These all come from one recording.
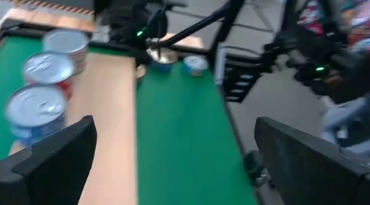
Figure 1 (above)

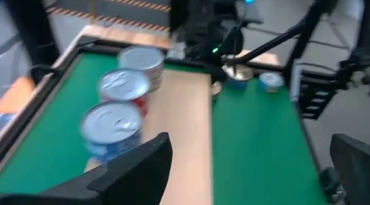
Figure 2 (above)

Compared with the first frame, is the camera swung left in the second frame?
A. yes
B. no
A
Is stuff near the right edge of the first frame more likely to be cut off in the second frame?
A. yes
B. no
A
